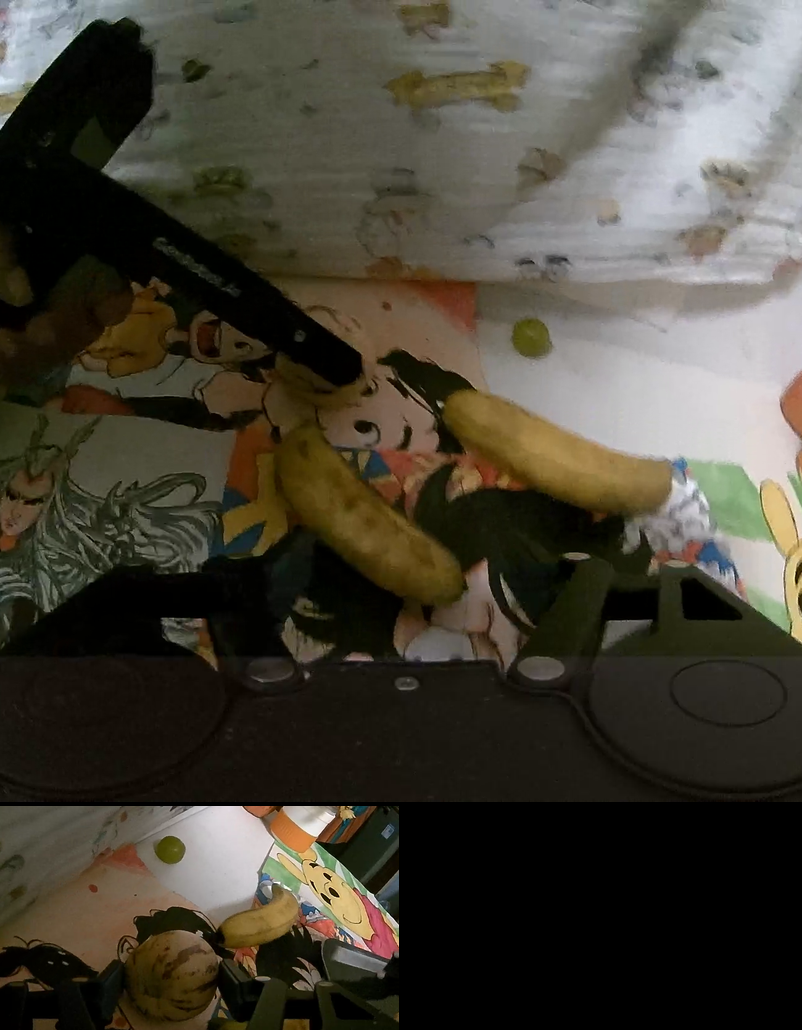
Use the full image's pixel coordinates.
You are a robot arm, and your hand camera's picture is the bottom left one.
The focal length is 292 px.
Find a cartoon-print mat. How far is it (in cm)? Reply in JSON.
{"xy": [97, 915], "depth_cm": 19.4}
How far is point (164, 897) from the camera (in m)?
0.242
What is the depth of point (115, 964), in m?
0.129
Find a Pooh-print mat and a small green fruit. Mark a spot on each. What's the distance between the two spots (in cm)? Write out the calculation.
Pooh-print mat: pixel (329, 892), depth ≈ 42.6 cm
Small green fruit: pixel (170, 849), depth ≈ 26.9 cm
Difference in the image plane ≈ 26.2 cm
Depth difference = 42.6 - 26.9 = 15.7 cm
Distance = √(difference in the image plane² + depth difference²) = √(26.2² + 15.7²) = 30.5 cm
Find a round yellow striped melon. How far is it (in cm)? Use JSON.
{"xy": [172, 977], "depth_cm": 12.3}
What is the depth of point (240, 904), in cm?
28.5
